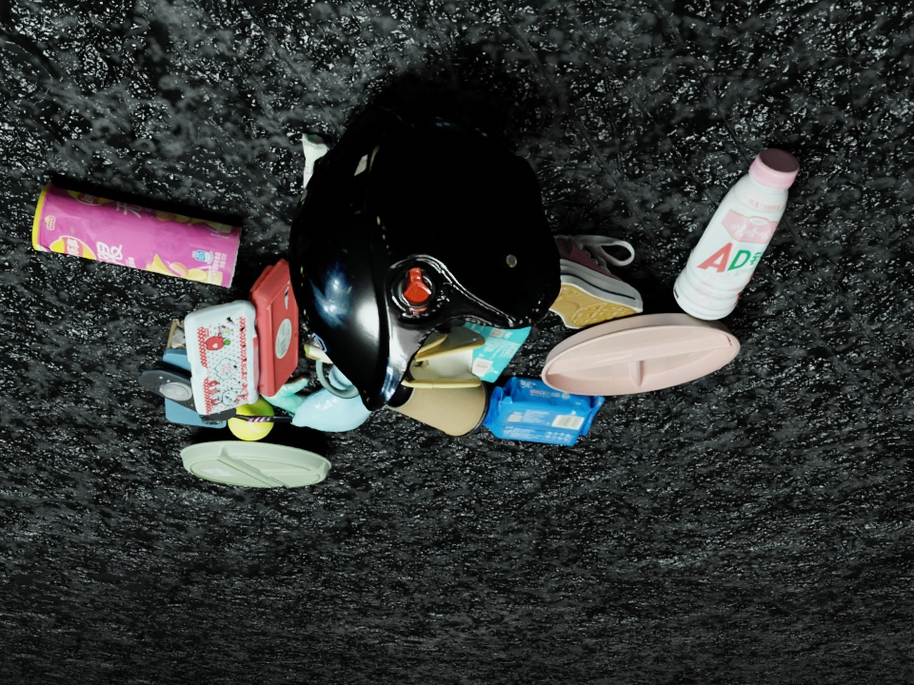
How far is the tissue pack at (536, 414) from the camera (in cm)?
119.0
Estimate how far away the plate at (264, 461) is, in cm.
132.8
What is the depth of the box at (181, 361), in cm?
116.6
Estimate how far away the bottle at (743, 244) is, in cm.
90.0
